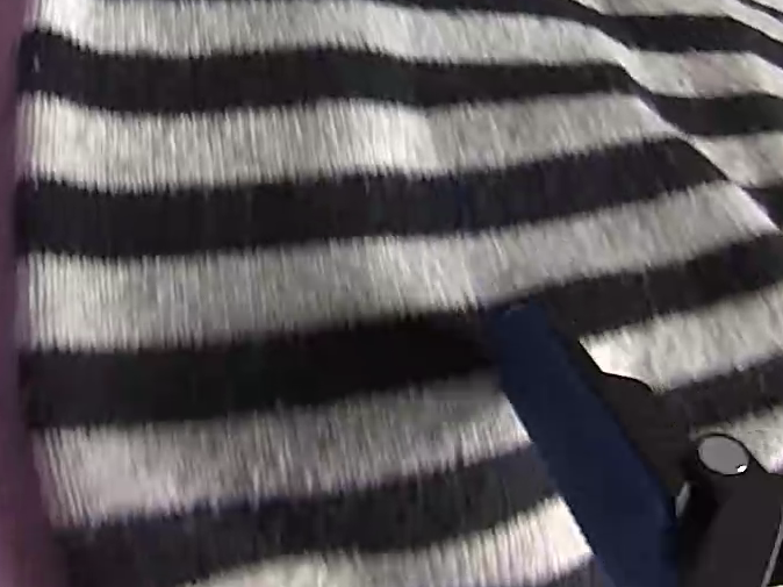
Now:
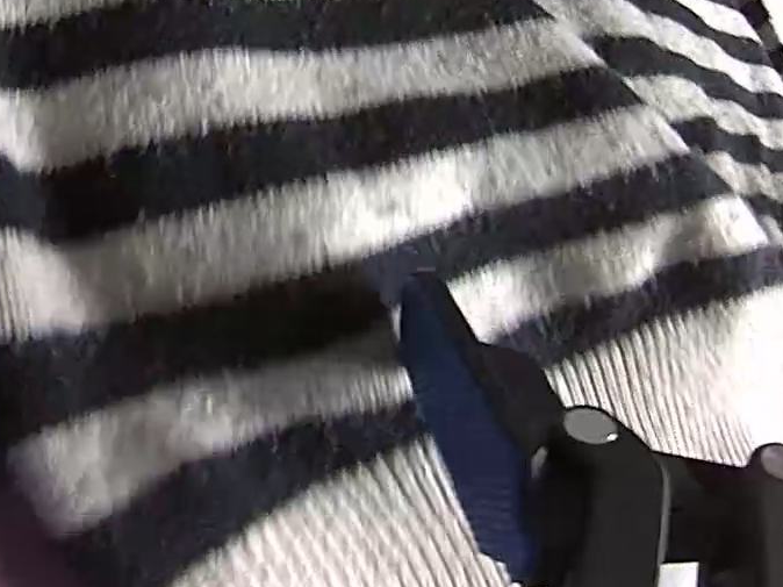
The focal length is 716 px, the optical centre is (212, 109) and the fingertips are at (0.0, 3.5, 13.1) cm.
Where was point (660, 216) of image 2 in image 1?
out of view
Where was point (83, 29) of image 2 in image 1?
[236, 203]
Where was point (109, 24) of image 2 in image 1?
[264, 202]
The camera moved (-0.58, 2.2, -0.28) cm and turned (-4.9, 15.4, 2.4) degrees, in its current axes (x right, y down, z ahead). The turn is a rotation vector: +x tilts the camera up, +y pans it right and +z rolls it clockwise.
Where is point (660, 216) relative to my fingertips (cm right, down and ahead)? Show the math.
In image 1: out of view, so can't triangulate
Estimated depth ≈ 14.0 cm
Right of the camera ≈ 10.3 cm
Down from the camera ≈ 2.5 cm
From the fingertips = (right, down, depth) − fingertips = (10.3, 2.5, 14.0) − (0.0, 3.5, 13.1) = (10.3, -1.0, 0.9) cm
If I closed now, would that point be between the fingertips? no
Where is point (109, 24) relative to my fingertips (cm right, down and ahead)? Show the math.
In image 1: (264, 202)
Lens distortion: small
With the camera's turn undone = (264, 202) rotated by (4.9, -15.4, -2.4) degrees = (73, 143)
Parallax in y = 143 − 24 = 119 px
Pixels from centre = 143 − 109 = 34 px
Depth = (focal length × move down − pixels from centre × move ahead) ÷ parallax = (716 × 2.2 − 34 × (-0.28)) ÷ 119 = (1575.2 − (-9.52)) ÷ 119 = 1584.72 ÷ 119 = 13.3 cm
Right of the camera = (x − centre x) × depth ÷ focal length = (109 − 212) × 13.3 ÷ 716 = -1.9 cm
Down from the camera = (y − centre y) × depth ÷ focal length = (24 − 109) × 13.3 ÷ 716 = -1.6 cm
From the fingertips = (right, down, depth) − fingertips = (-1.9, -1.6, 13.3) − (0.0, 3.5, 13.1) = (-1.9, -5.1, 0.2) cm
If I closed now, would that point be between the fingertips? no
